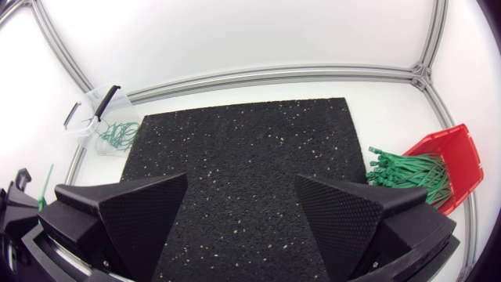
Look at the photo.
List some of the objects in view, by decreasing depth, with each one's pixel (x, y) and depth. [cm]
- clear plastic container: [112, 133], 43.5 cm
- black speckled rubber mat: [239, 218], 29.5 cm

